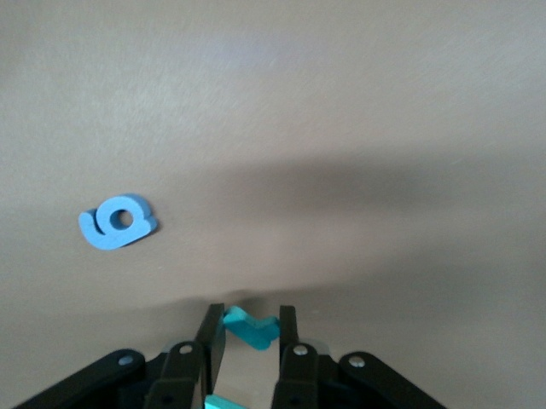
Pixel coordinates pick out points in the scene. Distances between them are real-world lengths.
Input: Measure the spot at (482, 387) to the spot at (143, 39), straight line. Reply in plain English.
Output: About 10.3 in apart.
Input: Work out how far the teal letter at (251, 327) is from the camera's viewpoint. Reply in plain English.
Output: Its depth is about 6.2 in.
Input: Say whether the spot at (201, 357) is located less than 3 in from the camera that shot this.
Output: No
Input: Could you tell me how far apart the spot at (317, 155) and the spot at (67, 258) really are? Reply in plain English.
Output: It comes to 5.5 in.
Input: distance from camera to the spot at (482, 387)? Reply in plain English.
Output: The camera is 7.5 in from the spot at (482, 387).
